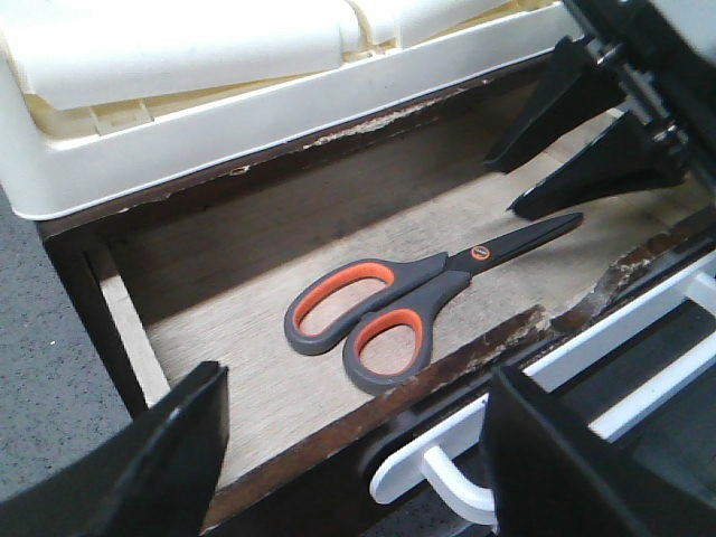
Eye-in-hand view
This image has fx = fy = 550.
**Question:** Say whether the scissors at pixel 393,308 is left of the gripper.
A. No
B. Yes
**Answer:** A

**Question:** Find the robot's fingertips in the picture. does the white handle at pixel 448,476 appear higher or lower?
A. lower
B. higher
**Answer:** A

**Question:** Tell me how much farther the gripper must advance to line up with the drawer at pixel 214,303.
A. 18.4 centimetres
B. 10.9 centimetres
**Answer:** A

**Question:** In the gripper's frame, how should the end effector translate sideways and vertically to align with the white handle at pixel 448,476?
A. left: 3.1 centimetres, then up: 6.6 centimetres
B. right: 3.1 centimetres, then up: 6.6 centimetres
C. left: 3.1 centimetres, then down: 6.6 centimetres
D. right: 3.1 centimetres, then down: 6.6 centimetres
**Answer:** D

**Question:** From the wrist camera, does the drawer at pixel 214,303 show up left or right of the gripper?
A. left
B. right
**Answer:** A

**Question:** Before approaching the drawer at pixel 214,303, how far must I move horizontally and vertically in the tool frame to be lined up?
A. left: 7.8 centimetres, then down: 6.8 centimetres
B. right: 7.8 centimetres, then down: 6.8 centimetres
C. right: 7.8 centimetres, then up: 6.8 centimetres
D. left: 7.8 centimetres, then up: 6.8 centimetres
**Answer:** A

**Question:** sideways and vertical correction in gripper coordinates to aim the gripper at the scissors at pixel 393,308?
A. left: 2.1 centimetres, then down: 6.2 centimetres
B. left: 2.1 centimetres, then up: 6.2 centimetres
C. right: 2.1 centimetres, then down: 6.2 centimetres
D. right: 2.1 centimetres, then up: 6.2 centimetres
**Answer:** C

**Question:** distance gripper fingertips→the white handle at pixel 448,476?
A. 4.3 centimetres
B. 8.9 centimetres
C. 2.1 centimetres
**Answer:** B

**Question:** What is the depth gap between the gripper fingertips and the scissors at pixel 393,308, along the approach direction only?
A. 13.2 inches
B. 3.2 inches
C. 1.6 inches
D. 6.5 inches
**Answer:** D

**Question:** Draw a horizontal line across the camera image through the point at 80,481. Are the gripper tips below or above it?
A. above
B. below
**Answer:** A

